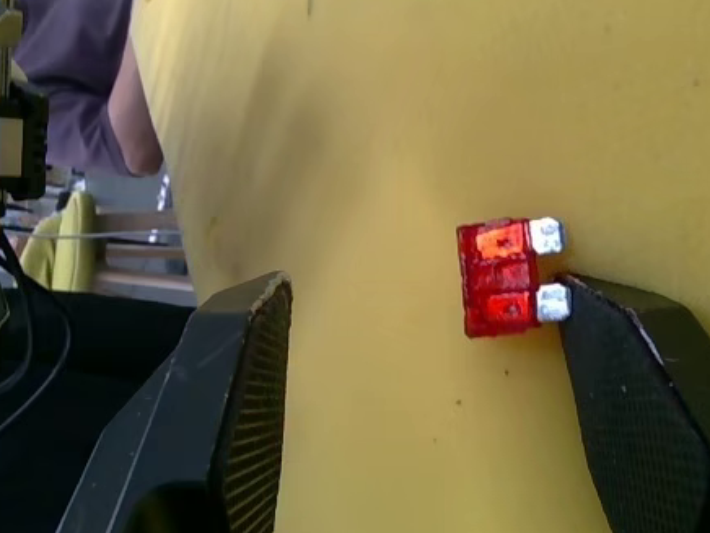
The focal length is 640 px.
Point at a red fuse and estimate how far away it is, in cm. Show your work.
Pixel: (508, 300)
Endpoints: (509, 221), (518, 331)
Size in the image = √((518 − 509)² + (331 − 221)²) = 110 px
Physical size ≈ 1.7 cm
Distance from the camera = focal length × physical size / size in the image = 640 × 1.7 / 110 = 9.9 cm
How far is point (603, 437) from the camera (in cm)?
7.8
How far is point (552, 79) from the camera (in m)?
0.10
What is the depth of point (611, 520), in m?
0.08
